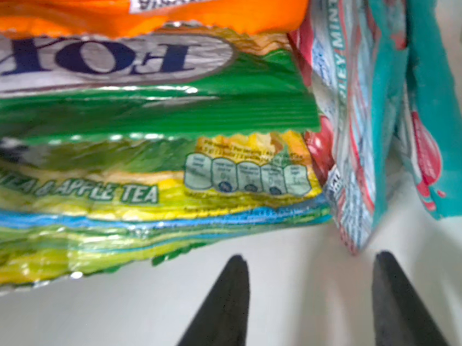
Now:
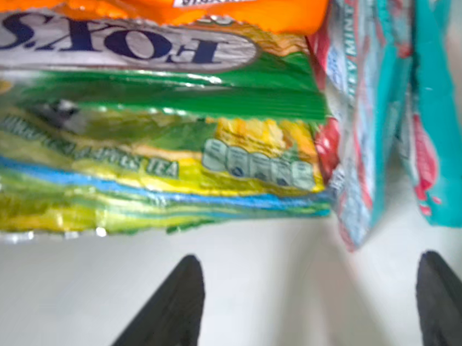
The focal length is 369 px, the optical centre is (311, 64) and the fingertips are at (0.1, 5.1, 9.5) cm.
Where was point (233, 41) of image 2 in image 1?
[205, 43]
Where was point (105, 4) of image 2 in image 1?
[42, 21]
